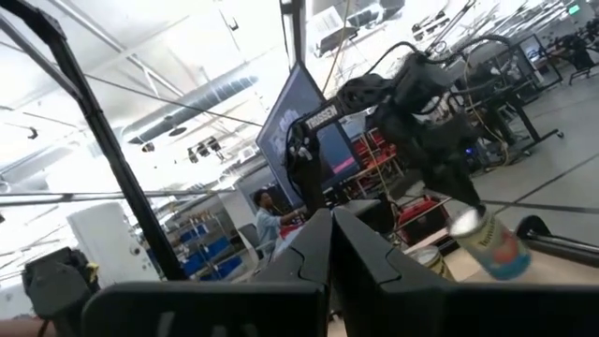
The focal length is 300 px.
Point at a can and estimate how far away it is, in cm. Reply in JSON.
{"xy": [500, 252], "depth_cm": 43.3}
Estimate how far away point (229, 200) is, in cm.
521.3
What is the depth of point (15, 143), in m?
3.340
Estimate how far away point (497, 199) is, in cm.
346.8
